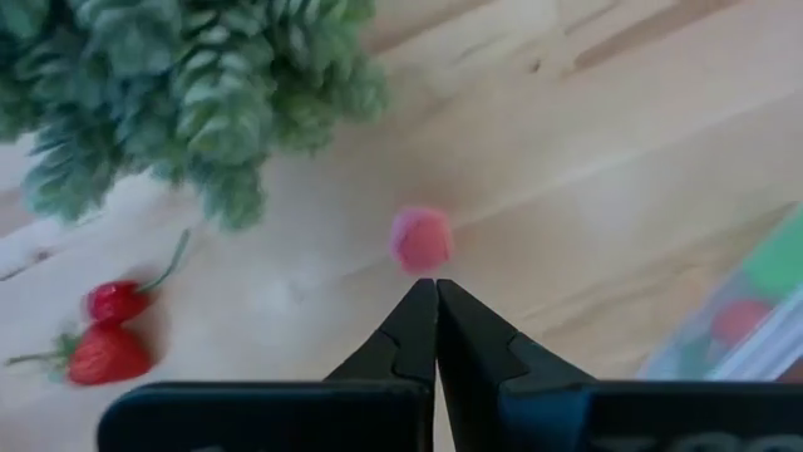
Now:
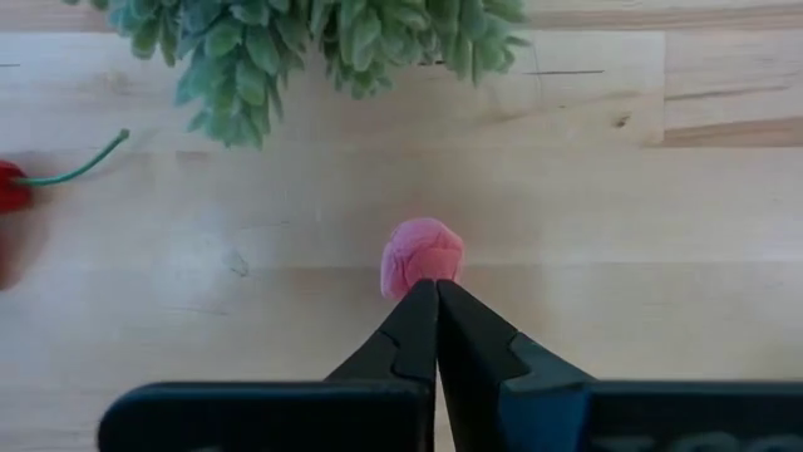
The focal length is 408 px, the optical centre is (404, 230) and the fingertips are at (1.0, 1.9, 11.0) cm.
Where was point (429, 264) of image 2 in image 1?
[423, 246]
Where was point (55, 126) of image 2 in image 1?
[143, 244]
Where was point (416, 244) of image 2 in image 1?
[409, 235]
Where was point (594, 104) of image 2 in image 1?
[509, 61]
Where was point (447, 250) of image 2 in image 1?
[432, 230]
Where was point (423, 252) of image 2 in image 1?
[416, 239]
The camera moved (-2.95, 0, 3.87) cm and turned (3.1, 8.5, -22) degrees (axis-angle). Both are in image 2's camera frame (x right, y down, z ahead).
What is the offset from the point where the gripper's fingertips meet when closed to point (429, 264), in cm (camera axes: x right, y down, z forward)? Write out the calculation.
In image 1: (423, 246)
Lens distortion: small
Without the rotation = (423, 246) rotated by (-3.1, -8.5, 22) degrees = (352, 262)
Disparity in x = 352 − 429 = -77 px
Pixels from centre = 352 − 404 = -52 px
Depth = (focal length × move right − pixels from centre × move ahead) ÷ disparity = (408 × (-2.95) − (-52) × 3.87) ÷ (-77) = (-1203.6 − (-201.24)) ÷ (-77) = -1002.36 ÷ (-77) = 13.0 cm
Right of the camera = (x − centre x) × depth ÷ focal length = (429 − 404) × 13.0 ÷ 408 = 0.8 cm
Down from the camera = (y − centre y) × depth ÷ focal length = (264 − 230) × 13.0 ÷ 408 = 1.1 cm
From the fingertips = (right, down, depth) − fingertips = (0.8, 1.1, 13.0) − (1.0, 1.9, 11.0) = (-0.2, -0.8, 2.0) cm
Between the fingers? no
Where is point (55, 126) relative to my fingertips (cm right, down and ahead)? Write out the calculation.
In image 1: (143, 244)
Lens distortion: small
Without the rotation = (143, 244) rotated by (-3.1, -8.5, 22) degrees = (62, 146)
Disparity in y = 146 − 126 = 20 px
Pixels from centre = 146 − 230 = -84 px
Depth = (focal length × move down − pixels from centre × move ahead) ÷ disparity = (408 × 0 − (-84) × 3.87) ÷ 20 = (0 − (-325.08)) ÷ 20 = 325.08 ÷ 20 = 16.3 cm
Right of the camera ≈ -14.2 cm
Down from the camera ≈ -4.2 cm
From the fingertips = (right, down, depth) − fingertips = (-14.2, -4.2, 16.3) − (1.0, 1.9, 11.0) = (-15.2, -6.1, 5.3) cm
Between the fingers? no
